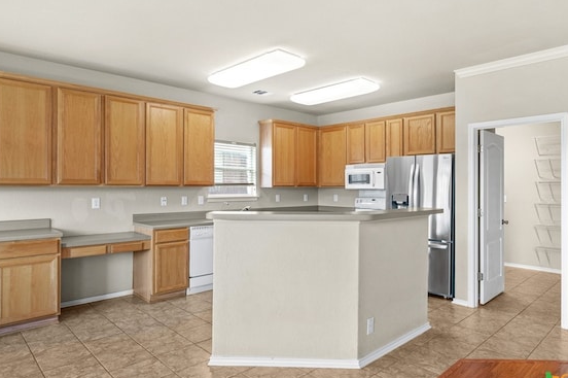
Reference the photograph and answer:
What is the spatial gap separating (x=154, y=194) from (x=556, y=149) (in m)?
6.09

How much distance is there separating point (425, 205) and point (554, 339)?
1919 millimetres

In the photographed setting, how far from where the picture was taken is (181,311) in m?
4.11

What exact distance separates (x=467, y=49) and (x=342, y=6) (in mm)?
1582

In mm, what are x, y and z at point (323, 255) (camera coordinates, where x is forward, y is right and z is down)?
(2771, 297, 497)

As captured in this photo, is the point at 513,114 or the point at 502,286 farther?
the point at 502,286

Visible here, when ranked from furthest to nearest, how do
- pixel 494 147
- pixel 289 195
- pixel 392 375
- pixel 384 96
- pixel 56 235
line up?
pixel 289 195, pixel 384 96, pixel 494 147, pixel 56 235, pixel 392 375

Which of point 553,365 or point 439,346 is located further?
point 439,346

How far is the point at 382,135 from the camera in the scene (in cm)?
562

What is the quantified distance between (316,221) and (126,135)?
2817 mm

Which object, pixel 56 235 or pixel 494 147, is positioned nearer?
pixel 56 235

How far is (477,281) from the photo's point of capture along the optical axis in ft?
13.8

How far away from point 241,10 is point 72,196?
2.93m

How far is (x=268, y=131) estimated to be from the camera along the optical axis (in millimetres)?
5974

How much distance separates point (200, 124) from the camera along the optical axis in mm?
5076

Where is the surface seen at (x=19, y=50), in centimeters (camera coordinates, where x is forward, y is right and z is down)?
(384, -266, -139)

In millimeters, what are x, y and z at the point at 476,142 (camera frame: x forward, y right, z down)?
(4134, 2199, -528)

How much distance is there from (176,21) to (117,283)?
3.23 meters

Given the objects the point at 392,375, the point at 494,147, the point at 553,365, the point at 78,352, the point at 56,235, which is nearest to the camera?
the point at 553,365

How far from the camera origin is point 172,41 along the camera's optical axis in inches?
138

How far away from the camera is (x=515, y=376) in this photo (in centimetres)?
140

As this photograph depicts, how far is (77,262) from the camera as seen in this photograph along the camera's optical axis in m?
4.36

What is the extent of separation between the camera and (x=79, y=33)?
3.37 meters
